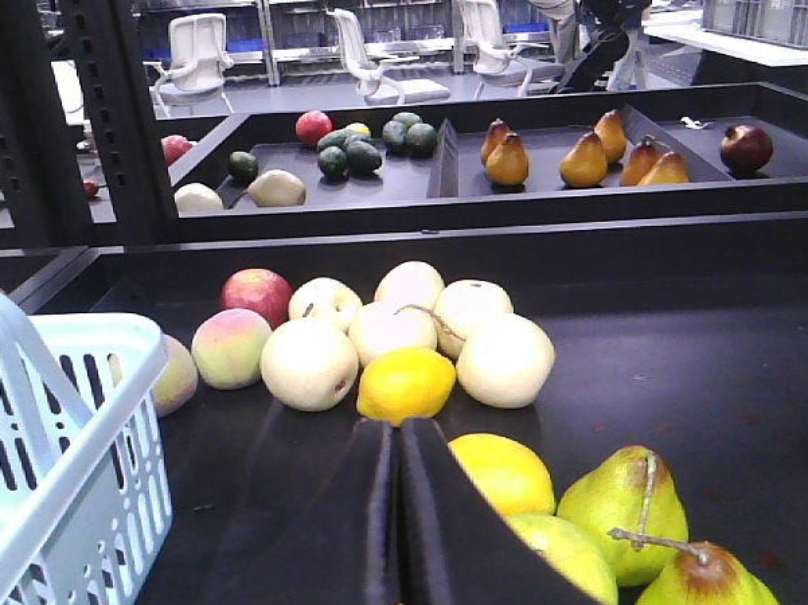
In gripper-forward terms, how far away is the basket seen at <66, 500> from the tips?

Approximately 0.152 metres.

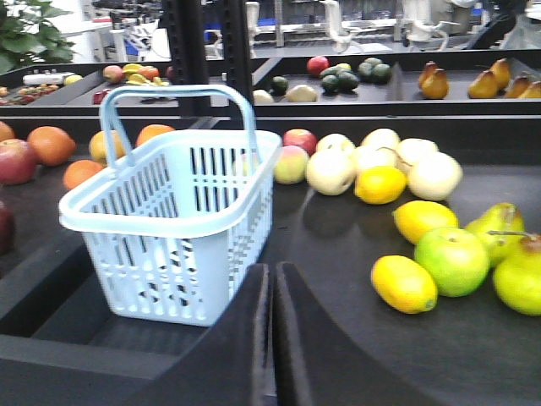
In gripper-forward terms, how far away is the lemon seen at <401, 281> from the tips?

Approximately 0.295 metres.

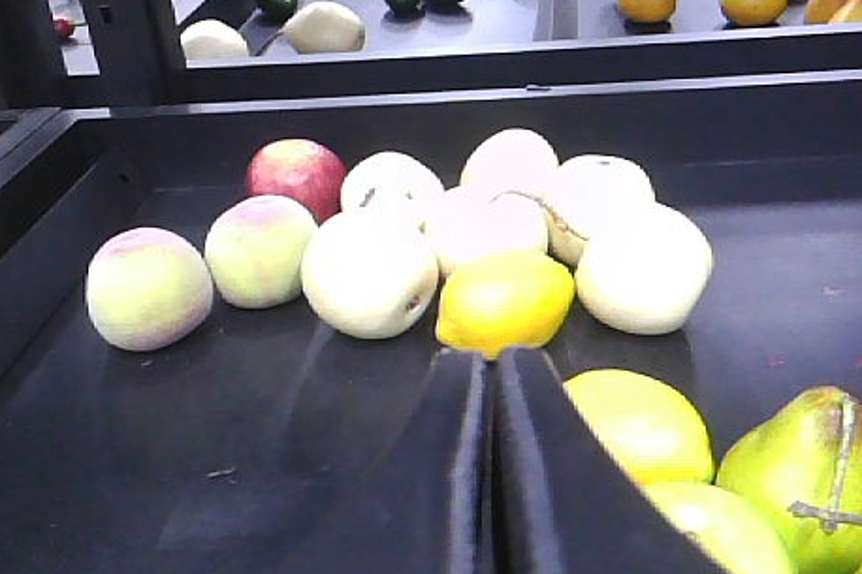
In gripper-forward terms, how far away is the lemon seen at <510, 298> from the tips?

Approximately 0.383 metres.

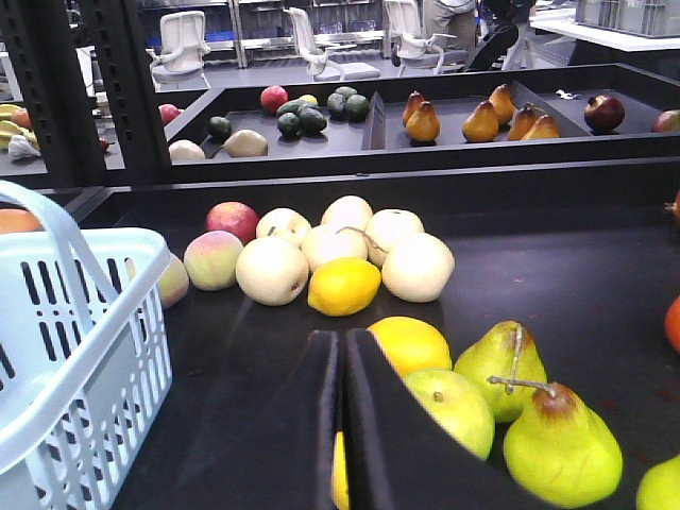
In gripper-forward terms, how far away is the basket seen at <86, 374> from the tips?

Approximately 0.171 metres.

